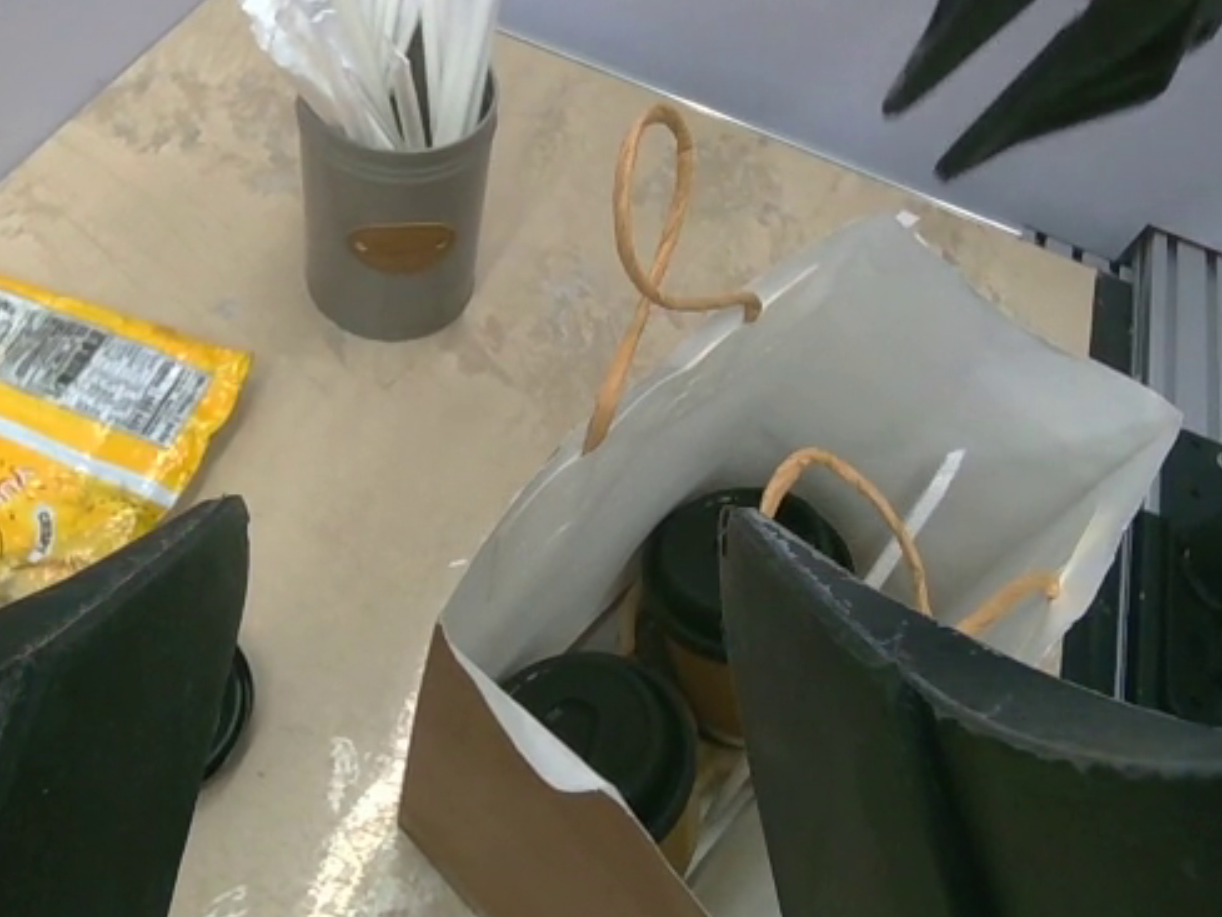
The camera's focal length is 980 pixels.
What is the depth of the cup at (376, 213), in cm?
54.8
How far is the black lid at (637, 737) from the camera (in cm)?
35.6
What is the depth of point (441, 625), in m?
0.223
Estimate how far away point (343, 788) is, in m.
0.449
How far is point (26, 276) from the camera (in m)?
0.585
